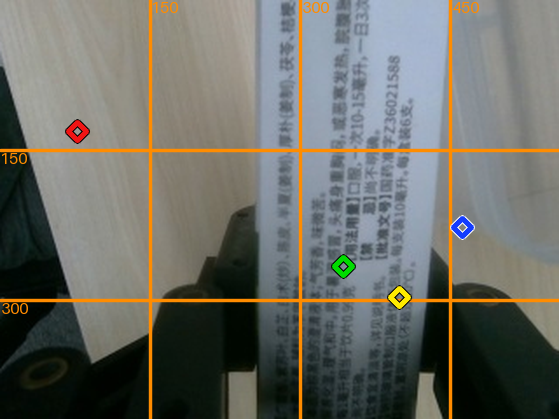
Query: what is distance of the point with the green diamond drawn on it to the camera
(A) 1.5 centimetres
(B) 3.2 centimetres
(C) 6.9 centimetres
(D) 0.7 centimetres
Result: (C) 6.9 centimetres
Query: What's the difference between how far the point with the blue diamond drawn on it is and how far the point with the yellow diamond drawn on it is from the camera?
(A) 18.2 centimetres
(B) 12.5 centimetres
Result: (A) 18.2 centimetres
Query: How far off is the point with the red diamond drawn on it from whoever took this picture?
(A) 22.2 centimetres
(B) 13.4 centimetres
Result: (A) 22.2 centimetres
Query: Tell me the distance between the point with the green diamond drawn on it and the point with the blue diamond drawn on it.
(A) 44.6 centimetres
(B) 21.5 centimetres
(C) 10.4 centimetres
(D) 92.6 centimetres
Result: (B) 21.5 centimetres
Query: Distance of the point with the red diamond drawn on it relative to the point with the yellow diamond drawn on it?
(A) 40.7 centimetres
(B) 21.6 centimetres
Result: (B) 21.6 centimetres
